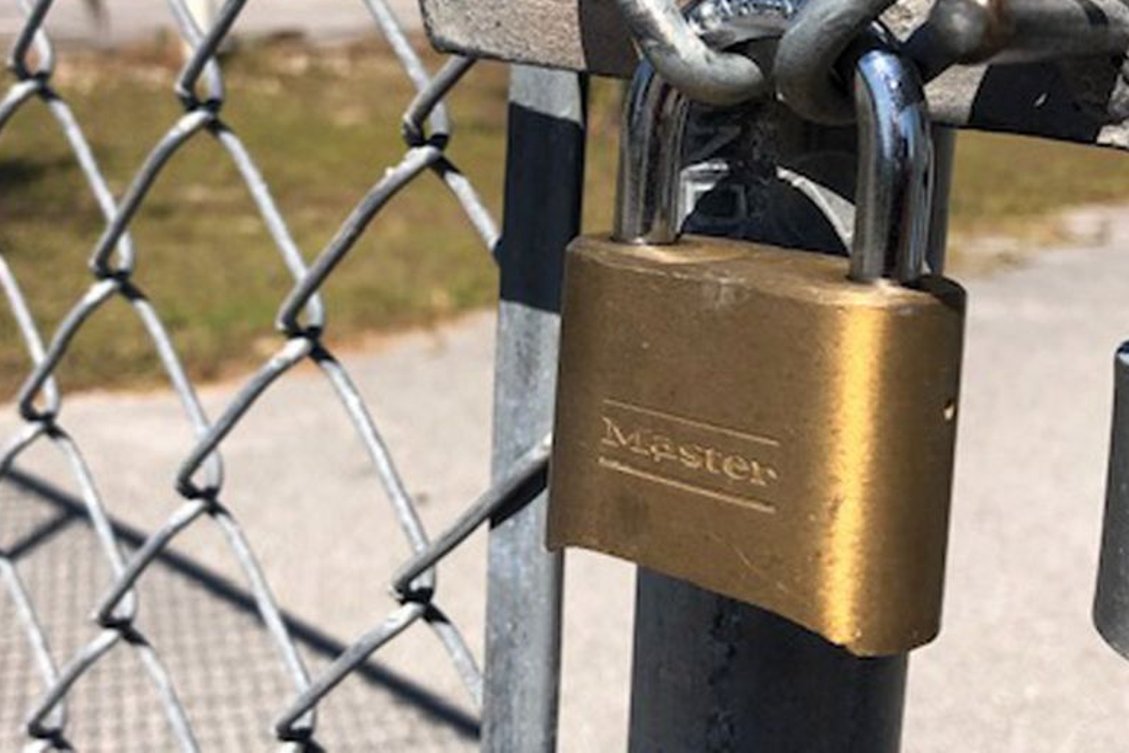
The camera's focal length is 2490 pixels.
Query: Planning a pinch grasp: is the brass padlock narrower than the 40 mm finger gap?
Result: No
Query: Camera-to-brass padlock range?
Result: 325 mm
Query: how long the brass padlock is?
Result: 76 mm
